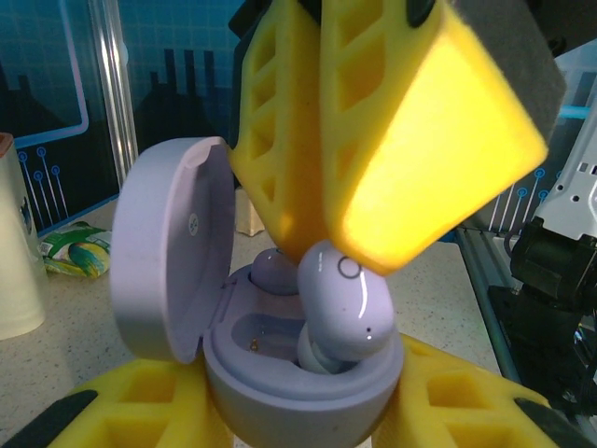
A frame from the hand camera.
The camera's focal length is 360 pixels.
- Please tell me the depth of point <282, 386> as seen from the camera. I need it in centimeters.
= 6.5
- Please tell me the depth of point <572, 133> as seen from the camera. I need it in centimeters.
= 60.5
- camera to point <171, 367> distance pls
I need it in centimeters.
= 7.5
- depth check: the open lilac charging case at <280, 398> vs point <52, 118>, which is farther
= point <52, 118>
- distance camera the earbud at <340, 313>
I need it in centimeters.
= 5.7
